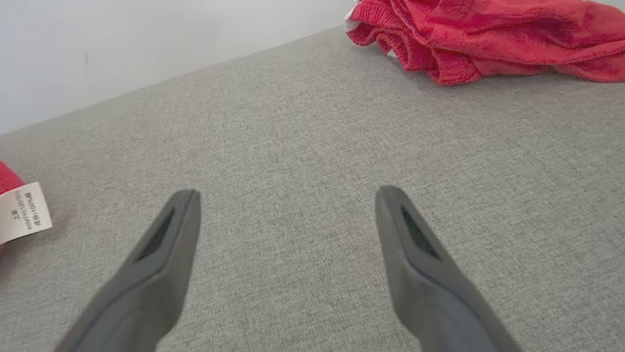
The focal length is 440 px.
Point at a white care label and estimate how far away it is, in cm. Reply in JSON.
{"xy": [13, 215], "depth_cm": 23.6}
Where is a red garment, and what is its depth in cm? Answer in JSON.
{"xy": [501, 23], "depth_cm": 25.4}
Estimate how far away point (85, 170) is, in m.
0.30
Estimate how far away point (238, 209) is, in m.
0.23
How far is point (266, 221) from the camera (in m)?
0.22
